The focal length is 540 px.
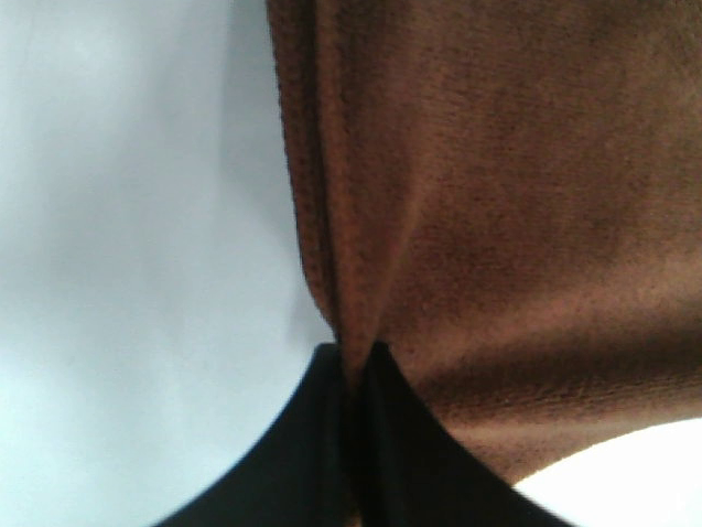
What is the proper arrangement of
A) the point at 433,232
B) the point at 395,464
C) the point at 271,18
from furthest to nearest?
the point at 433,232, the point at 271,18, the point at 395,464

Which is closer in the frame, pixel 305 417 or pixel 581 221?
pixel 305 417

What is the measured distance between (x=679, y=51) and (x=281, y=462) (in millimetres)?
139

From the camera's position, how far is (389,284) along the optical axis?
0.128m

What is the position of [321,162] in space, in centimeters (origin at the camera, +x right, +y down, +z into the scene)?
(-0.6, -2.2, 11.6)

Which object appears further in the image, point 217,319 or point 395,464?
point 217,319

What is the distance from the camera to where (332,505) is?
6.5 centimetres

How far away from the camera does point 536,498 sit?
0.704 feet

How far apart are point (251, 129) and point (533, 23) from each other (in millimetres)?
70

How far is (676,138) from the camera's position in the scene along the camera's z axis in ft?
0.483

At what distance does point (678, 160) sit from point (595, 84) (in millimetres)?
36

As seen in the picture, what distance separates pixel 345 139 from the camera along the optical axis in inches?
4.55

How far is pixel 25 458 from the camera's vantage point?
14.4 centimetres

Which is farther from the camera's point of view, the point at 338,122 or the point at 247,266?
the point at 247,266

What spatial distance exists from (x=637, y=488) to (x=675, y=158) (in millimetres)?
151

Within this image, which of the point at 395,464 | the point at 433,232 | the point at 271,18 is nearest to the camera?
the point at 395,464

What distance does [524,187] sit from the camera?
0.450 feet

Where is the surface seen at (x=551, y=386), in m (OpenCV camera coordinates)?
(0.056, 0.034, 0.155)

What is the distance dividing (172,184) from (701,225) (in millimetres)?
145

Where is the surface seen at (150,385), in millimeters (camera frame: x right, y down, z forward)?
(-53, 32, 145)

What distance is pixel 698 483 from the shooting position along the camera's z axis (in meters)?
0.242

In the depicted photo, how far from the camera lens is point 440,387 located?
0.143 m
